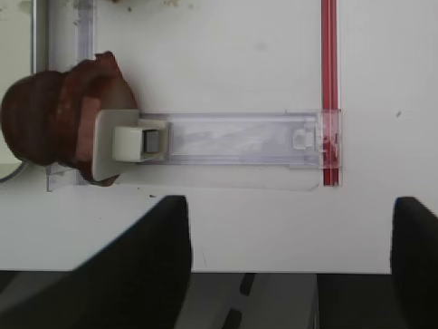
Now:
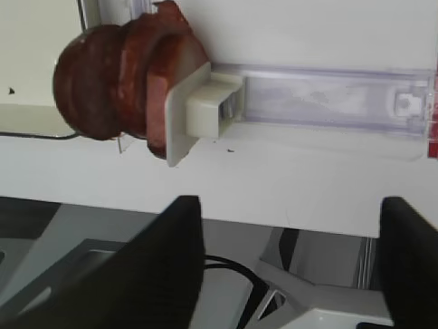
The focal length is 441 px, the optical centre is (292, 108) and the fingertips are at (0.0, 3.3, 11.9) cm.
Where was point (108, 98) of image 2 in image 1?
[46, 125]
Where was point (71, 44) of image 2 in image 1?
[20, 80]
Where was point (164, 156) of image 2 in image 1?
[90, 173]
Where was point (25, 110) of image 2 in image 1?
out of view
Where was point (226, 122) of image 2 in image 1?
[149, 157]
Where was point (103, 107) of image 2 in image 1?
[41, 134]
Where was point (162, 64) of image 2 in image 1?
[96, 91]
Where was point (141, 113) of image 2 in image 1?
[74, 132]
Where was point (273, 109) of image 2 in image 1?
[192, 150]
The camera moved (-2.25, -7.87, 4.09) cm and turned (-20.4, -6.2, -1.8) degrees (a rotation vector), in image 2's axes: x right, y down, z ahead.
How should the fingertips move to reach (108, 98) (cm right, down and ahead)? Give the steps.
Same point in image 1: (46, 125)
Lens distortion: small
Corrected for the turn = (46, 125) rotated by (20.4, 6.2, 1.8) degrees = (97, -41)
Disparity in y = -41 - 98 = -139 px
Pixels from centre = -41 - 108 = -149 px
Depth = (focal length * move down - pixels from centre * move ahead) / disparity = (441 * (-7.87) - (-149) * 4.09) / (-139) = (-3470.67 - (-609.41)) / (-139) = -2861.26 / (-139) = 20.6 cm
Right of the camera = (x - centre x) * depth / focal length = (108 - 292) * 20.6 / 441 = -8.6 cm
Down from the camera = (y - centre y) * depth / focal length = (98 - 108) * 20.6 / 441 = -0.5 cm
Offset = (right, down, depth) - fingertips = (-8.6, -0.5, 20.6) - (0.0, 3.3, 11.9) = (-8.6, -3.8, 8.7) cm
If I closed now, would that point be between the fingertips? no
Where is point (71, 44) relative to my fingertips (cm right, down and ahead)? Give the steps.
Same point in image 1: (20, 80)
Lens distortion: small
Corrected for the turn = (20, 80) rotated by (20.4, 6.2, 1.8) degrees = (65, -90)
Disparity in y = -90 - 44 = -134 px
Pixels from centre = -90 - 108 = -198 px
Depth = (focal length * move down - pixels from centre * move ahead) / disparity = (441 * (-7.87) - (-198) * 4.09) / (-134) = (-3470.67 - (-809.82)) / (-134) = -2660.85 / (-134) = 19.9 cm
Right of the camera = (x - centre x) * depth / focal length = (71 - 292) * 19.9 / 441 = -10.0 cm
Down from the camera = (y - centre y) * depth / focal length = (44 - 108) * 19.9 / 441 = -2.9 cm
Offset = (right, down, depth) - fingertips = (-10.0, -2.9, 19.9) - (0.0, 3.3, 11.9) = (-10.0, -6.2, 8.0) cm
If I closed now, would that point be between the fingertips? no
